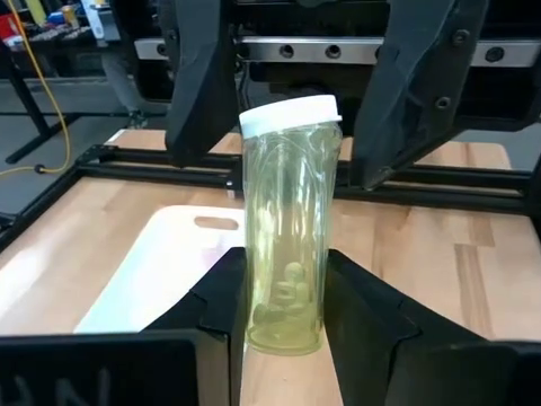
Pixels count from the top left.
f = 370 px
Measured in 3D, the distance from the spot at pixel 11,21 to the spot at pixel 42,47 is 404 mm.
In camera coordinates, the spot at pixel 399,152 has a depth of 117 mm.
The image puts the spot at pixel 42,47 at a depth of 1982 mm.
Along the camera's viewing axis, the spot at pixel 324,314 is 98 mm out.
